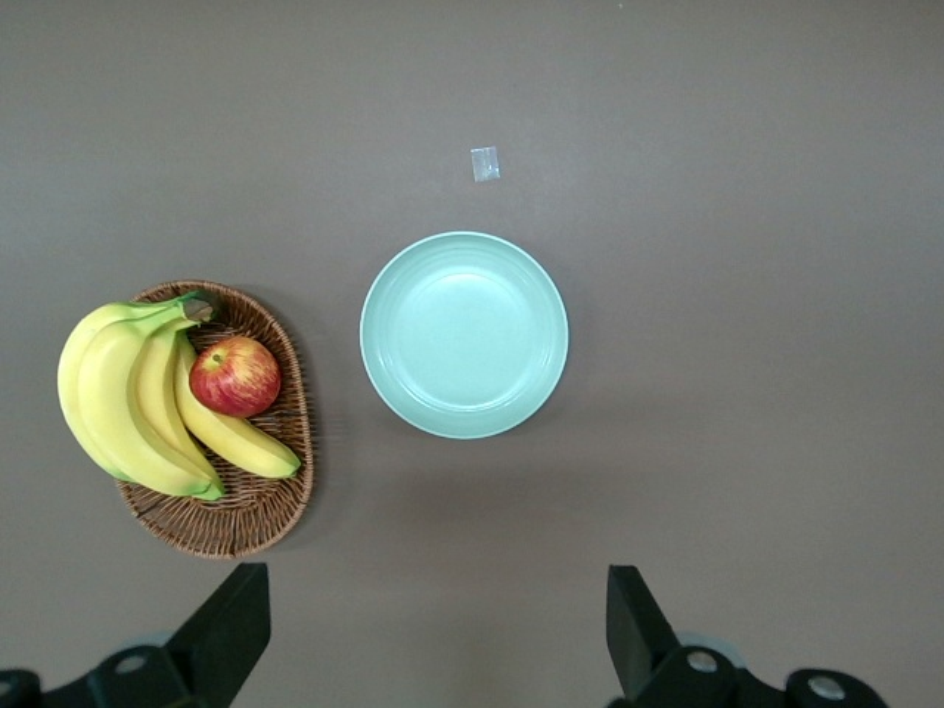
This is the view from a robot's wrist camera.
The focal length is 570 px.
quick one: does the red apple at [233, 375] move right or left to get to the pale mint-green plate at [463, 317]?
Answer: Right
Would a 56 centimeters advance of the gripper leave its fingertips short of the spot where they're even with the red apple at [233, 375]?
Answer: Nope
